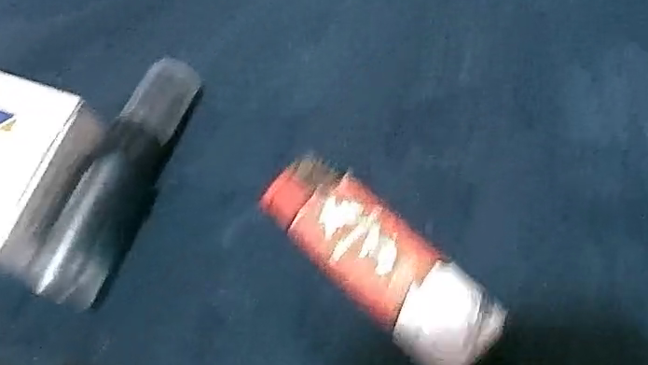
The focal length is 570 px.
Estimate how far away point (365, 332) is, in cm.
16.4
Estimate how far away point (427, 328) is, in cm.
15.2
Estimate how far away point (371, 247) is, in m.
0.162
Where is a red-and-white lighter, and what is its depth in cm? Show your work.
Location: (441, 316)
Edges: (351, 297), (414, 231)
Apparent size = √((414 - 351)² + (297 - 231)²) = 91 px
Physical size ≈ 2.6 cm
Depth = focal length × physical size / apparent size = 570 × 2.6 / 91 = 16.3 cm
